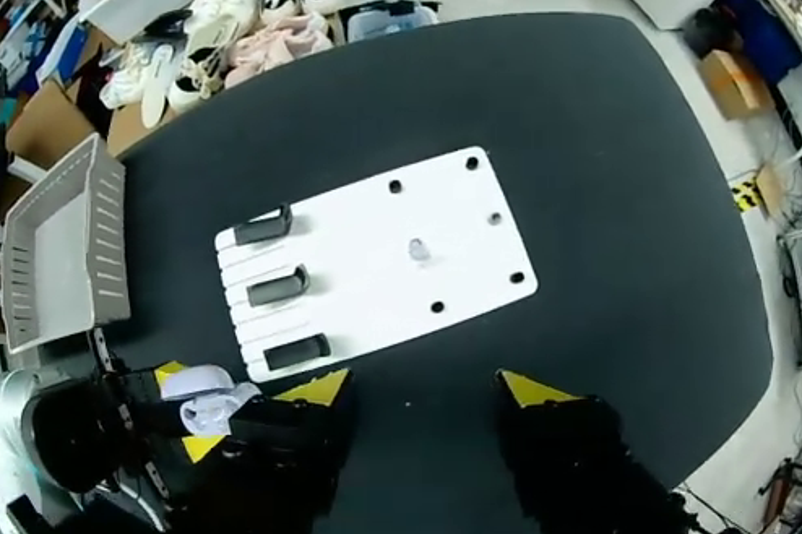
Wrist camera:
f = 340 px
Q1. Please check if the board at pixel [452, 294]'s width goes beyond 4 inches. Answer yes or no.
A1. Yes.

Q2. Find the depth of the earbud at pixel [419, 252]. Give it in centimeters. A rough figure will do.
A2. 29 centimeters.

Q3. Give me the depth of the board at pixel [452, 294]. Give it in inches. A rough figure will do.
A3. 12 inches.

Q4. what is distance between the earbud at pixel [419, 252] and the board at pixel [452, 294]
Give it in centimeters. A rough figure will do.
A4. 5 centimeters.

